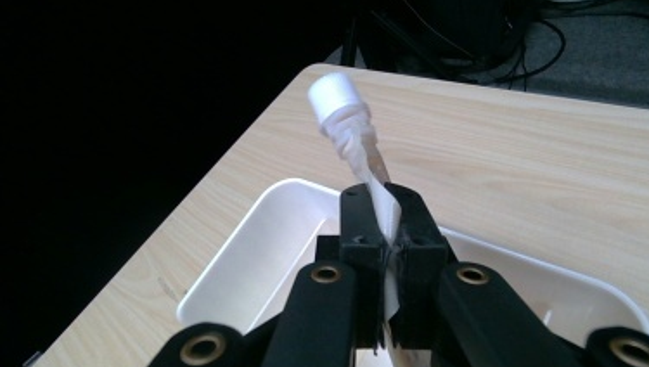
10 inches: is pixel [622, 298] farther than that from the camera? True or false?
false
Of pixel [637, 23] and pixel [263, 127], which is a longer way from the camera?
pixel [637, 23]
Please report the distance between the lens and pixel [636, 66]. (in inches) A rough figure will do. Leave out the unit.
41
At what distance from the camera does pixel [589, 283] appear, in inches? A rough figure will do. Leave out the unit.
6
what is distance of pixel [584, 35] to the camera
(in inches) A rough figure will do. Leave out the unit.
46
does pixel [308, 134] sit further than 7.5 inches away from the lens
True or false?
true
Could you tell me how far apart pixel [622, 298] and pixel [584, 35] really are, in inches? A rough figure will do. Leave out the unit.
53
